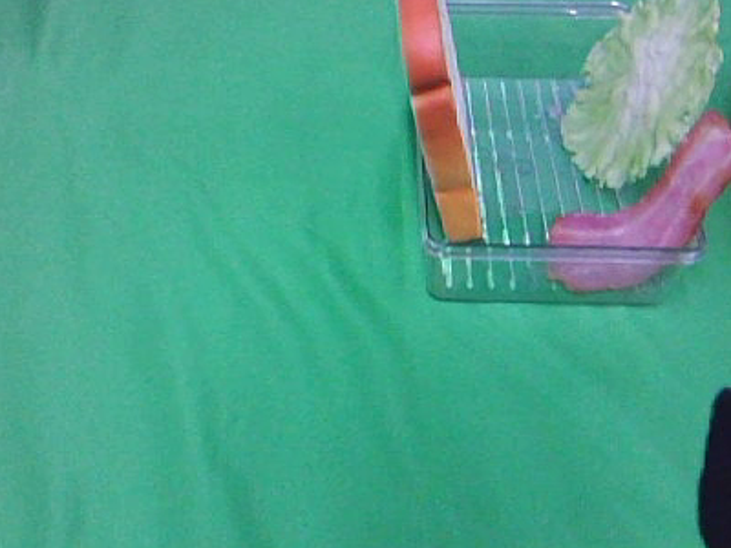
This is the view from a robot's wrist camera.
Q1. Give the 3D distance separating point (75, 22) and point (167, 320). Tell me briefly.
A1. It's about 252 millimetres.

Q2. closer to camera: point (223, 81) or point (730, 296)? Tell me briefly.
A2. Looks like point (730, 296).

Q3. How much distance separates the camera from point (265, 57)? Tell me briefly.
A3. Estimated at 576 millimetres.

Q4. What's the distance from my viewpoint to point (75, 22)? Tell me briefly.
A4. Somewhere near 590 millimetres.

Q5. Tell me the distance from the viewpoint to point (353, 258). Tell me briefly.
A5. The camera is 482 millimetres from point (353, 258).

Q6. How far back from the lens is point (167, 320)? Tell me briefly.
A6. It's 454 millimetres away.

